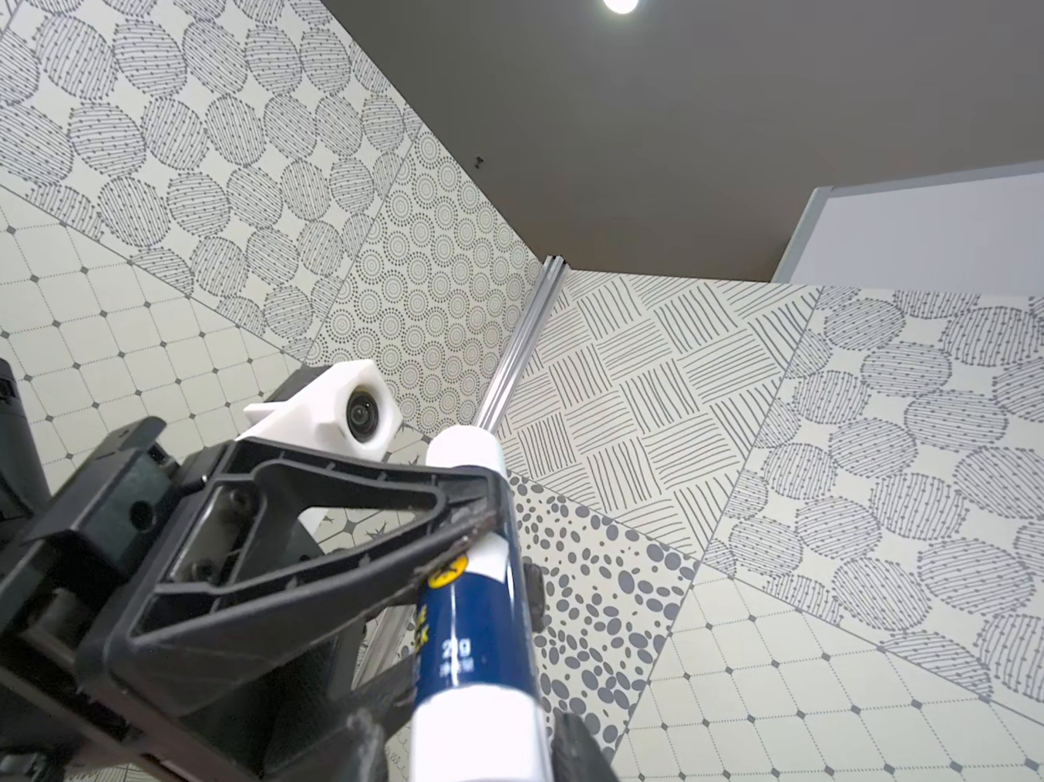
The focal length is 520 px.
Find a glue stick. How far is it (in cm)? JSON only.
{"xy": [478, 743], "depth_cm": 8.3}
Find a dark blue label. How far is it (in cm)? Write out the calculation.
Position in the image: (473, 630)
Edge pixels: (415, 633), (529, 625)
Apparent span = √((529 − 415)² + (633 − 625)²) = 114 px
Actual span ≈ 2.3 cm
Distance from the camera = focal length × actual span ÷ apparent span = 520 × 2.3 ÷ 114 = 10.5 cm
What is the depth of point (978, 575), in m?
0.44
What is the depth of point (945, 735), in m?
0.42
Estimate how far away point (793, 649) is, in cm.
50.4
